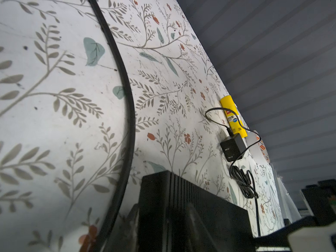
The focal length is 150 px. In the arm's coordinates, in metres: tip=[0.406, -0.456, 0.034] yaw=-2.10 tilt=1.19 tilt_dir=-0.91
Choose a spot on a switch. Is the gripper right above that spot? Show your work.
Switch: at (213, 208)
Where the gripper would land: (160, 213)
Offset right in the image ≈ 0.059 m
Offset up in the image ≈ 0.006 m
Image right, in the arm's axes = (cos(yaw), sin(yaw)) = (cos(-2.10), sin(-2.10)) = (-0.505, -0.863)
Image up, in the arm's axes = (-sin(yaw), cos(yaw)) = (0.863, -0.505)
Move = offset right × image right + offset up × image up = 0.059 × (-0.505, -0.863) + 0.006 × (0.863, -0.505) = (-0.025, -0.054) m
Goal = tip + move = (0.406, -0.456) + (-0.025, -0.054) = (0.381, -0.510) m
Length of the move = √((-0.025)² + (-0.054)²) = 0.060 m
Lined up (within 0.02 m)? 0.060 ≥ 0.02, so no
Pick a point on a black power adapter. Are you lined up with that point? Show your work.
Black power adapter: at (232, 148)
Where the gripper would land: (160, 213)
Offset right in the image ≈ 0.170 m
Offset up in the image ≈ 0.100 m
Image right, in the arm's axes = (cos(yaw), sin(yaw)) = (cos(-2.10), sin(-2.10)) = (-0.505, -0.863)
Image up, in the arm's axes = (-sin(yaw), cos(yaw)) = (0.863, -0.505)
Move = offset right × image right + offset up × image up = 0.170 × (-0.505, -0.863) + 0.100 × (0.863, -0.505) = (0.000, -0.197) m
Goal = tip + move = (0.406, -0.456) + (0.000, -0.197) = (0.406, -0.653) m
Length of the move = √(0.000² + (-0.197)²) = 0.197 m
Lined up (within 0.02 m)? 0.197 ≥ 0.02, so no
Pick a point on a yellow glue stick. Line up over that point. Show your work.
Yellow glue stick: at (232, 119)
Where the gripper would land: (160, 213)
Offset right in the image ≈ 0.228 m
Offset up in the image ≈ 0.189 m
Image right, in the arm's axes = (cos(yaw), sin(yaw)) = (cos(-2.10), sin(-2.10)) = (-0.505, -0.863)
Image up, in the arm's axes = (-sin(yaw), cos(yaw)) = (0.863, -0.505)
Move = offset right × image right + offset up × image up = 0.228 × (-0.505, -0.863) + 0.189 × (0.863, -0.505) = (0.048, -0.292) m
Goal = tip + move = (0.406, -0.456) + (0.048, -0.292) = (0.454, -0.748) m
Length of the move = √(0.048² + (-0.292)²) = 0.296 m
Lined up to begin with (within 0.02 m)? 0.296 ≥ 0.02, so no
